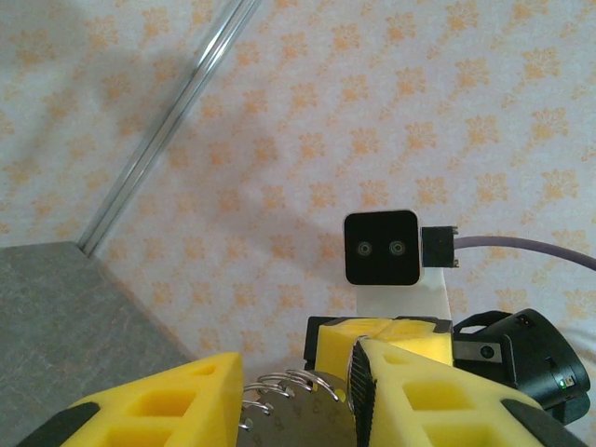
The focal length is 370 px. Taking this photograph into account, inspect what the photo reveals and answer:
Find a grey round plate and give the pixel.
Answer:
(307, 419)

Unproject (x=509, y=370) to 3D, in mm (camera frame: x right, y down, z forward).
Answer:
(102, 69, 171)

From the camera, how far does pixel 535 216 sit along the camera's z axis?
0.57 meters

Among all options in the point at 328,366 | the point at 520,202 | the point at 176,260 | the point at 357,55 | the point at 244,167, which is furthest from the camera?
the point at 176,260

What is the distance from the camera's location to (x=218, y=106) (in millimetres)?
720

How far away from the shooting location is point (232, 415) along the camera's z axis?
8.0 centimetres

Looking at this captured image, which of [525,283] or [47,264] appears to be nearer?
[525,283]

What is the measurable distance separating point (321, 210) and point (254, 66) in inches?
11.98

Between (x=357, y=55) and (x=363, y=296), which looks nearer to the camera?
(x=363, y=296)

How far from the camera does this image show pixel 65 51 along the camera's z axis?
0.50 meters

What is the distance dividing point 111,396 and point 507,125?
25.98 inches

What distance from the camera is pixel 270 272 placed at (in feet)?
2.31

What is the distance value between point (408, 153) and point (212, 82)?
40.1 cm

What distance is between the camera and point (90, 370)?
548 millimetres

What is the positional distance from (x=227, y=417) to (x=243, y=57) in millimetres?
727

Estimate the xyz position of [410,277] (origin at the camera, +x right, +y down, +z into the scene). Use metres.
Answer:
(0.063, 0.029, 0.196)

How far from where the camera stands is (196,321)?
75.2 cm

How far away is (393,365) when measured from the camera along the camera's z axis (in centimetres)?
7.7
